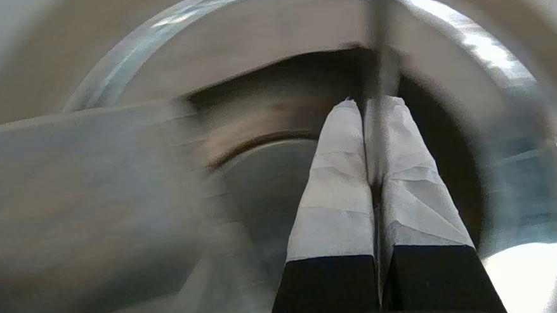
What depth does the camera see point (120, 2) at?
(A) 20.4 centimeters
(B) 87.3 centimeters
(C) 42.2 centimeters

A

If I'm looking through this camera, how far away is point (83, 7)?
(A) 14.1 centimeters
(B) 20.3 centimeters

B

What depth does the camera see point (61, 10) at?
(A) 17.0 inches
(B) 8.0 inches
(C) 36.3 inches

B

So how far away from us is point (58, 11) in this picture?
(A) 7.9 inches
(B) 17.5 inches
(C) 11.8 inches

A

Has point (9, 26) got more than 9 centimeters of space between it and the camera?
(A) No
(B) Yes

B

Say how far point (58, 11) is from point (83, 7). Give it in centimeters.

1.1 centimeters.

